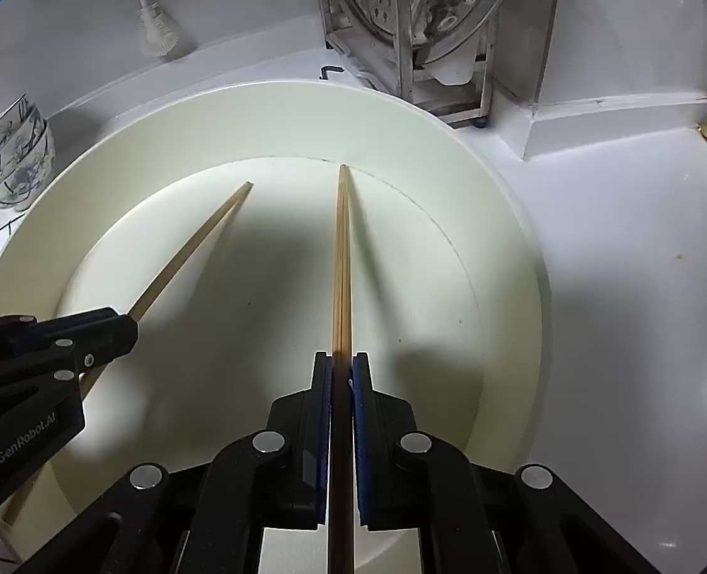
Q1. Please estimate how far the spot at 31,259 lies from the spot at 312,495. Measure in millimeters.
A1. 235 mm

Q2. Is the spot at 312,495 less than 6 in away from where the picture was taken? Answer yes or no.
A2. yes

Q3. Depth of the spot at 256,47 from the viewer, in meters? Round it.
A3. 0.37 m

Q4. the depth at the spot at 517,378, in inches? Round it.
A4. 5 in

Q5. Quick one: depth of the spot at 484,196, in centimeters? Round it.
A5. 16 cm

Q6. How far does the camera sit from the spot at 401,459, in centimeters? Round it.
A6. 7 cm

